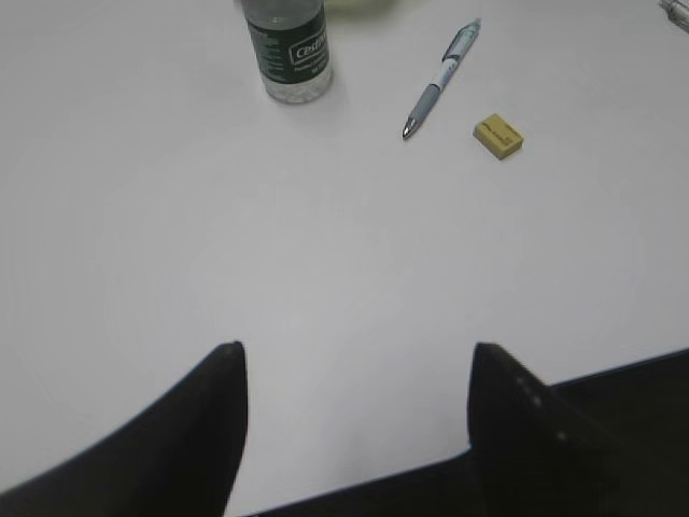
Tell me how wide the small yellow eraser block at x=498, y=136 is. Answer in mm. 35 mm or so.
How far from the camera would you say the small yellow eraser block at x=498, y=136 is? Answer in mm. Around 400 mm.
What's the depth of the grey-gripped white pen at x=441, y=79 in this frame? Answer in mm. The depth is 432 mm.
